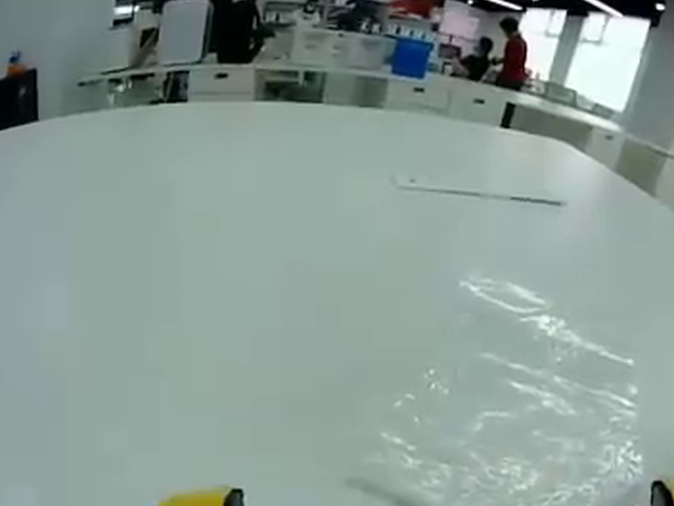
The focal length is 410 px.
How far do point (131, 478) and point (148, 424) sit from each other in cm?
3.7

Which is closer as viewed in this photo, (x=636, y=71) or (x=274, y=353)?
(x=274, y=353)

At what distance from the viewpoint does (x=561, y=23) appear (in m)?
5.032

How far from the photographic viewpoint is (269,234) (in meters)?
0.405

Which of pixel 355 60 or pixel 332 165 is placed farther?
pixel 355 60

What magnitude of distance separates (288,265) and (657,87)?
14.363 ft

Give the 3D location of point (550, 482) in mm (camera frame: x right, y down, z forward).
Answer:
(115, 130, 179)

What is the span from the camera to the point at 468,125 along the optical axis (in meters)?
1.079

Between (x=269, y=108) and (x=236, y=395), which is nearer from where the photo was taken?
(x=236, y=395)

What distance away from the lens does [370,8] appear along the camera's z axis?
485.2 centimetres

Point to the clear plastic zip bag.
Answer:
(516, 428)

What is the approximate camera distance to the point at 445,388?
0.245 meters

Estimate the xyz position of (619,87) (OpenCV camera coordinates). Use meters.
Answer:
(3.384, -2.290, 3.961)

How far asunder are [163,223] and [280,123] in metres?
0.483

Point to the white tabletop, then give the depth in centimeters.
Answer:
(129,284), 31.8 centimeters

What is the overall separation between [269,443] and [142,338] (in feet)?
0.420

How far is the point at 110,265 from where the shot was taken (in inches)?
13.42

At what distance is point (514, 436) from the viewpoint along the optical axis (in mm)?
210

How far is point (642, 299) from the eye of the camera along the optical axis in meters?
0.360
